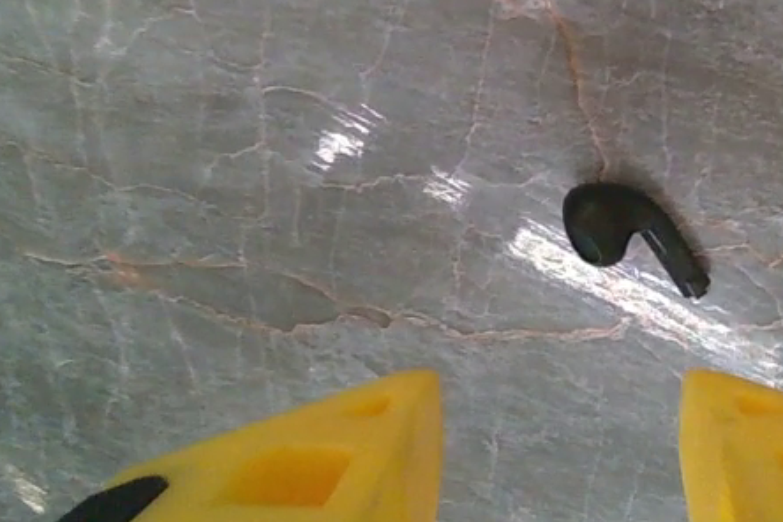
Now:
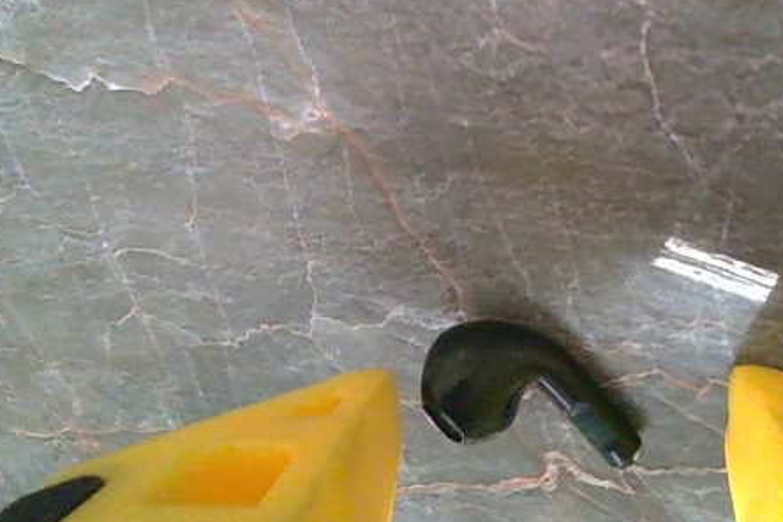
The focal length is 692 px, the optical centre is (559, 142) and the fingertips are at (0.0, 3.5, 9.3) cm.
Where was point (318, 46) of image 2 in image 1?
out of view
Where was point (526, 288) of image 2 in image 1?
[666, 169]
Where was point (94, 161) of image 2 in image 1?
[286, 1]
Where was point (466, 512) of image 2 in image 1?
[529, 358]
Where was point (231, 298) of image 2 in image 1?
[375, 146]
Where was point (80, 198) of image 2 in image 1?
[250, 32]
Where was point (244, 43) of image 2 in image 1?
out of view
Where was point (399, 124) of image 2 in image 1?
[612, 25]
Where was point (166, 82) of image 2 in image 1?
out of view
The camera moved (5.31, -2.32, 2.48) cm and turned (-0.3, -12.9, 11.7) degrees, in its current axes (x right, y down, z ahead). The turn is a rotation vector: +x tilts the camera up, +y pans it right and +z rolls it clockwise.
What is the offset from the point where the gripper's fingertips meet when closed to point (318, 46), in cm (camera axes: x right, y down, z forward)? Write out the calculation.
Same point in image 1: out of view, so can't triangulate
Estimated depth ≈ 9.1 cm
Right of the camera = (x - centre x) · depth / focal length = (318 - 559) · 9.1 / 692 = -3.2 cm
Down from the camera = (y - centre y) · depth / focal length = (46 - 142) · 9.1 / 692 = -1.3 cm
Offset = (right, down, depth) - fingertips = (-3.2, -1.3, 9.1) - (0.0, 3.5, 9.3) = (-3.2, -4.8, -0.2) cm
Between the fingers? no
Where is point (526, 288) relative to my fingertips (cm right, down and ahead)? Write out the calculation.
Same point in image 1: (666, 169)
Lens distortion: small
Without the rotation = (666, 169) rotated by (0.3, 12.9, -11.7) degrees = (836, 127)
Disparity in x = 836 - 526 = 310 px
Pixels from centre = 836 - 559 = 277 px
Depth = (focal length · move right - pixels from centre · move ahead) / disparity = (692 · 5.31 - 277 · 2.48) / 310 = (3674.52 - 686.96) / 310 = 2987.56 / 310 = 9.6 cm
Right of the camera = (x - centre x) · depth / focal length = (526 - 559) · 9.6 / 692 = -0.5 cm
Down from the camera = (y - centre y) · depth / focal length = (288 - 142) · 9.6 / 692 = 2.0 cm
Offset = (right, down, depth) - fingertips = (-0.5, 2.0, 9.6) - (0.0, 3.5, 9.3) = (-0.5, -1.5, 0.3) cm
Between the fingers? maybe
